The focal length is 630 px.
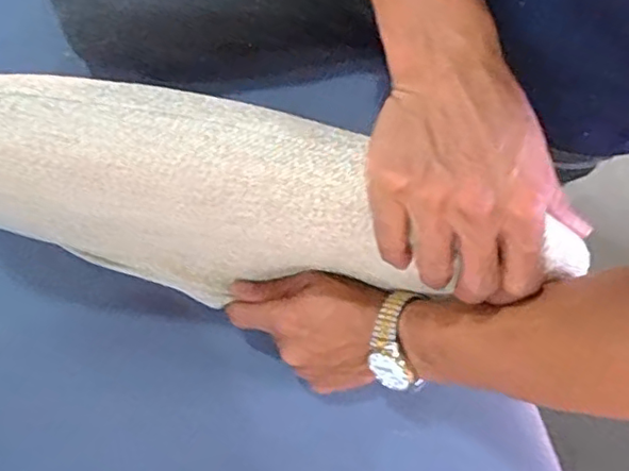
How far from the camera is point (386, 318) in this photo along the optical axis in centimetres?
43.4

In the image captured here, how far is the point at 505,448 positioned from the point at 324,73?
33.9 centimetres

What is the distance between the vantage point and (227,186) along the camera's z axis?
13.70 inches

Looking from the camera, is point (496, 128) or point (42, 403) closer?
point (496, 128)

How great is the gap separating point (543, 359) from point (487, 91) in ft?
0.435

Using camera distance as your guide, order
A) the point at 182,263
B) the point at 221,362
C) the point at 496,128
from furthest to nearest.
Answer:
the point at 221,362 > the point at 182,263 > the point at 496,128

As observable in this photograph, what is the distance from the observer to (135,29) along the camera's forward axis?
48.0 centimetres

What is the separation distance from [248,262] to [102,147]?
145 mm

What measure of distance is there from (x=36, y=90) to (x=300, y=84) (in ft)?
0.857

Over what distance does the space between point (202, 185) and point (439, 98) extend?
0.136 m

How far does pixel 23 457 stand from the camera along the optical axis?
48.3 cm

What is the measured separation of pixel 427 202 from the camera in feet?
1.025

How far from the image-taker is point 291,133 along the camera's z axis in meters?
0.335

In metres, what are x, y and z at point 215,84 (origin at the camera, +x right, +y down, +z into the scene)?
(-0.081, -0.124, 0.512)

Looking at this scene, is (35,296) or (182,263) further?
(35,296)

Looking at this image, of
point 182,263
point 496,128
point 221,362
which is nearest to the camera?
point 496,128

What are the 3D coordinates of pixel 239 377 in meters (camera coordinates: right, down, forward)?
(-0.059, 0.113, 0.507)

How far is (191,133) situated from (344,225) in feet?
0.331

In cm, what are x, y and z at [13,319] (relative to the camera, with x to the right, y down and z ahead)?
(-24.5, 6.8, 51.2)

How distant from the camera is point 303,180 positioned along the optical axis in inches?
13.34

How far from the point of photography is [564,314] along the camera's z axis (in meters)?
0.312

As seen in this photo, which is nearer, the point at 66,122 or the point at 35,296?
the point at 66,122

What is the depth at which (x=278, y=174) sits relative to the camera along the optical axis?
338mm
